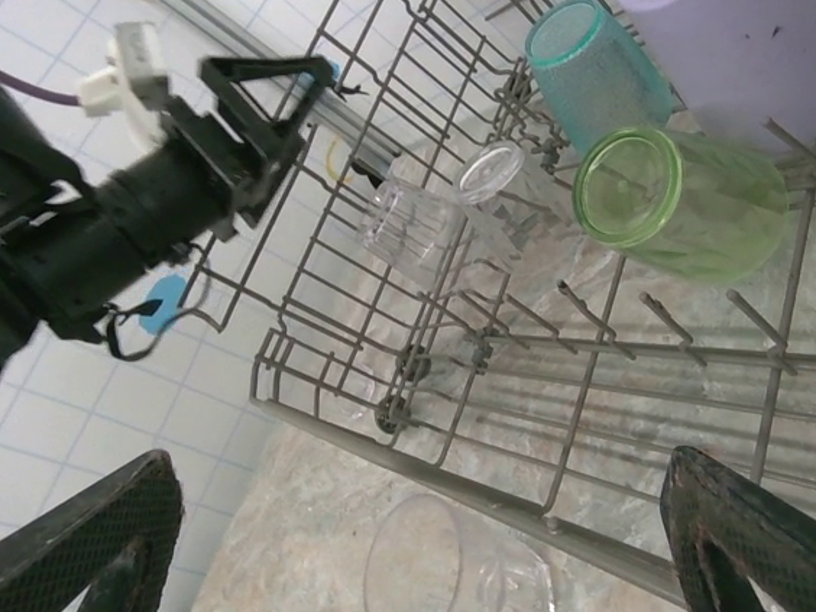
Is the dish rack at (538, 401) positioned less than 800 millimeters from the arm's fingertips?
yes
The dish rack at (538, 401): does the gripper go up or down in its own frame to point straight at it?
down
